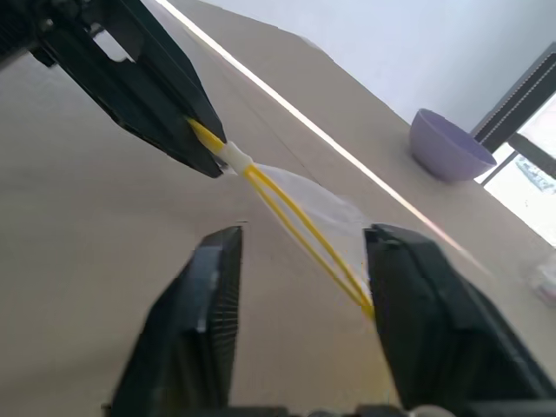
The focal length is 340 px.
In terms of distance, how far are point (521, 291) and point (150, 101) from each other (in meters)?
0.392

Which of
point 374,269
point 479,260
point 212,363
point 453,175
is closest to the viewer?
point 212,363

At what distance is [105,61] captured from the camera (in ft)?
0.393

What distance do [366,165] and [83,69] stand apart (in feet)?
1.091

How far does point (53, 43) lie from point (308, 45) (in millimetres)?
766

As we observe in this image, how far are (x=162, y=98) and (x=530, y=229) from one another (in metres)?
0.582

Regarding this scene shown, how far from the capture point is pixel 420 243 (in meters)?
0.077

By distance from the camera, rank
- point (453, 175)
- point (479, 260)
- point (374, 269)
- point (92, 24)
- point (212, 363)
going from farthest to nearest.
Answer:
point (453, 175) → point (479, 260) → point (92, 24) → point (374, 269) → point (212, 363)

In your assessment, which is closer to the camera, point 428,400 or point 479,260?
point 428,400

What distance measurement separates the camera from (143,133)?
127 millimetres

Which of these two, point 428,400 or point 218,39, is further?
point 218,39

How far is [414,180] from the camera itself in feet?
1.442

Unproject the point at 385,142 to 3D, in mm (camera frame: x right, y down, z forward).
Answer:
(164, -98, 504)

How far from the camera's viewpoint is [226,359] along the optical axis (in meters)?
0.075

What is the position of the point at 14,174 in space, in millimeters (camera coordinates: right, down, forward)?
(-128, -17, 166)

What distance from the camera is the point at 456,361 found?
0.069 meters

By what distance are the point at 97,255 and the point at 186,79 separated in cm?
8.9

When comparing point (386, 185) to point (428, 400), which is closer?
point (428, 400)

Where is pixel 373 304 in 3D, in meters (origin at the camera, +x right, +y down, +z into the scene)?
(0.026, 0.026, 0.091)

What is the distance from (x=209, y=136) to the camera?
0.441 feet

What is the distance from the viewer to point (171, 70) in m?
0.125

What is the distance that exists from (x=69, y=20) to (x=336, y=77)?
648 mm

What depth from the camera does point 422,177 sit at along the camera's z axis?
1.520 feet
